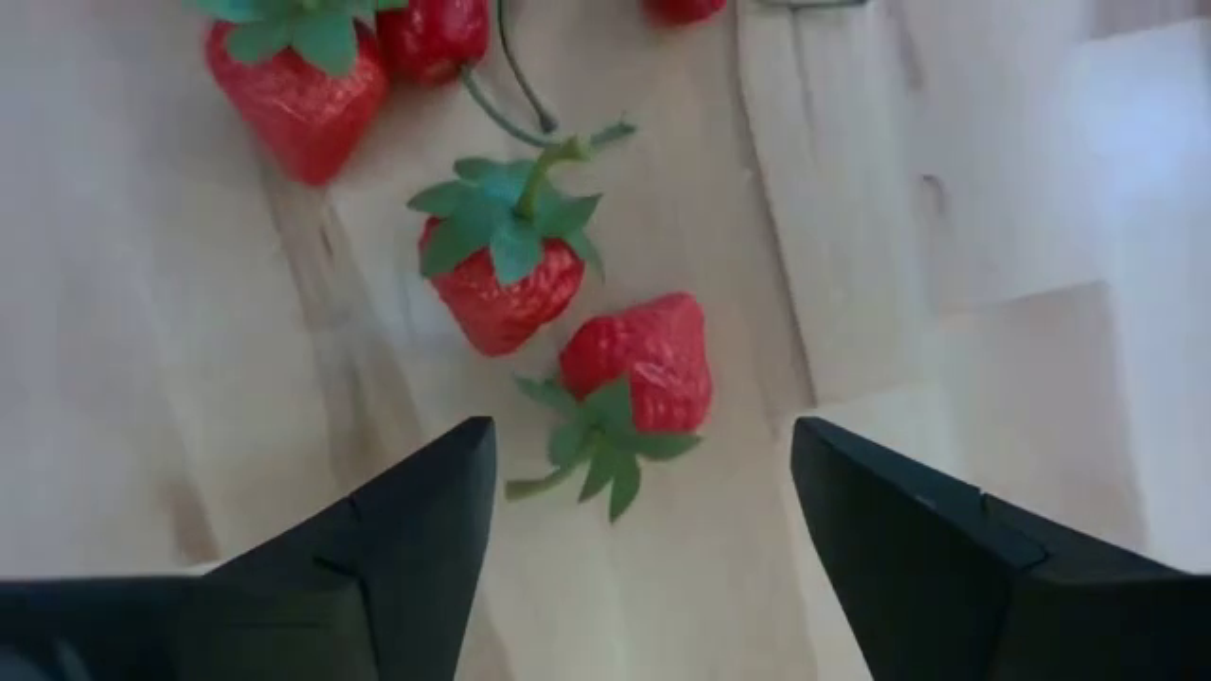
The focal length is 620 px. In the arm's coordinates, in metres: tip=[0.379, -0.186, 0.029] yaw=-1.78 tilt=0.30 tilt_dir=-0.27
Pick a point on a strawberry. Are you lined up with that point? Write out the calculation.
Strawberry: pixel (629, 394)
Where the gripper would land: (659, 435)
Offset right in the picture ≈ -0.006 m
Offset up in the picture ≈ 0.008 m
Picture right, in the arm's axes = (cos(yaw), sin(yaw)) = (cos(-1.78), sin(-1.78)) = (-0.208, -0.978)
Picture up, in the arm's axes = (-sin(yaw), cos(yaw)) = (0.978, -0.208)
Move = offset right × picture right + offset up × picture up = -0.006 × (-0.208, -0.978) + 0.008 × (0.978, -0.208) = (0.009, 0.004) m
Goal = tip + move = (0.379, -0.186) + (0.009, 0.004) = (0.388, -0.182) m
Length of the move = √(0.009² + 0.004²) = 0.010 m
Lined up (within 0.02 m)? 0.010 < 0.02, so yes
